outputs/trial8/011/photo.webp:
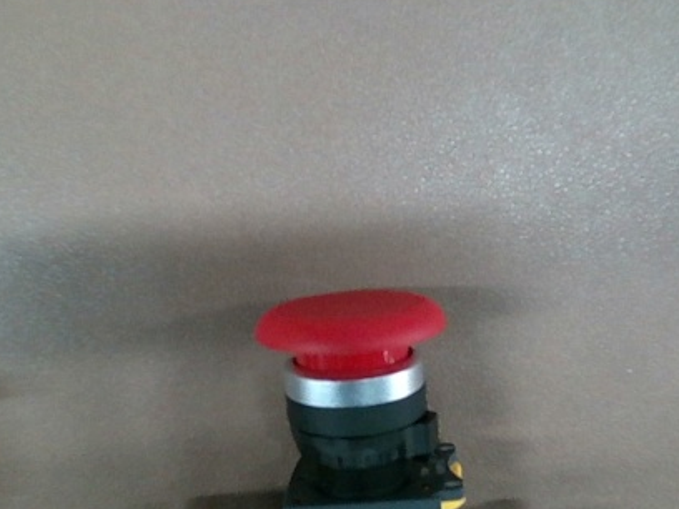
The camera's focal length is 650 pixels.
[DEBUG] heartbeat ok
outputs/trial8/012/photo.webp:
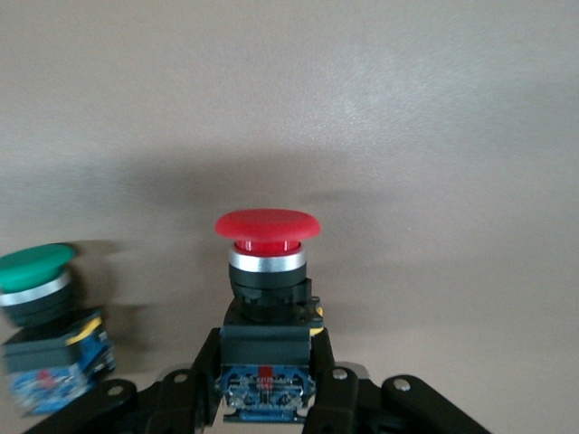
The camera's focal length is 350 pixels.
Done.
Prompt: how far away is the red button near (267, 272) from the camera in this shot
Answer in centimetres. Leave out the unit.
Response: 12.8

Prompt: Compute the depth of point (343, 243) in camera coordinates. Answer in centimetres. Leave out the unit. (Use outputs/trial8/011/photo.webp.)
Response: 15.3

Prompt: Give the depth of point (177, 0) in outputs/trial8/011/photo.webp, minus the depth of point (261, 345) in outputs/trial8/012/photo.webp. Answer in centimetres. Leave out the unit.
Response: 2.2

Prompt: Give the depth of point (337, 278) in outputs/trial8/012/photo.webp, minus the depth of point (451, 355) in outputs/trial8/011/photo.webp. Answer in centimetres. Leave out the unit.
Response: 3.8

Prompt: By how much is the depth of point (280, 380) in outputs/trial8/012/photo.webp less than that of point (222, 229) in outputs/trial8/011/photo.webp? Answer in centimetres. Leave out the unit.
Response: 2.3

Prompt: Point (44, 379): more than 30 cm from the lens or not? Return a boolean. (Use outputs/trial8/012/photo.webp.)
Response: false

